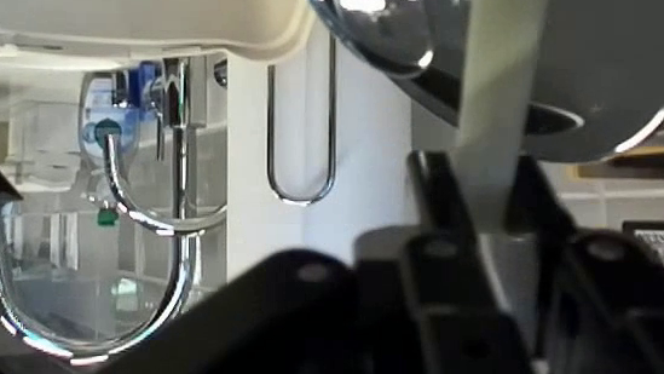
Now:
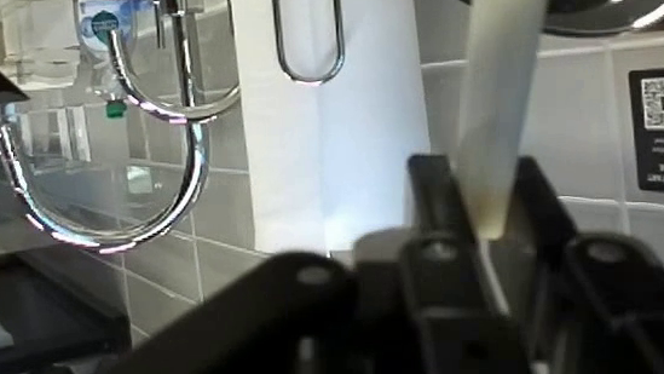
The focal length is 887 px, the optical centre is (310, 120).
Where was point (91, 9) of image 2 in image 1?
[96, 115]
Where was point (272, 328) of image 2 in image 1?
on the gripper
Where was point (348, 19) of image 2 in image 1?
[342, 146]
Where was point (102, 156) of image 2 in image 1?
[90, 266]
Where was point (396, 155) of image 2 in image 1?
hidden
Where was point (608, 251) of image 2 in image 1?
on the gripper
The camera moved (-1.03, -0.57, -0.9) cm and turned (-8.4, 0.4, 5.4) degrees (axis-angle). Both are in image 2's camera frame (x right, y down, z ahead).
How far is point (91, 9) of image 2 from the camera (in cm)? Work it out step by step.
In image 1: (96, 115)
Lens distortion: small
Corrected for the turn = (96, 115) rotated by (8.4, -0.4, -5.4) degrees = (82, 5)
Disparity in x = 82 - 91 = -9 px, too small to triangulate
Estimated depth ≈ 128.6 cm
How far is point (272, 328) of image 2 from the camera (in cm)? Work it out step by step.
In image 1: it moves with the camera, so can't triangulate
Estimated depth ≈ 10.7 cm
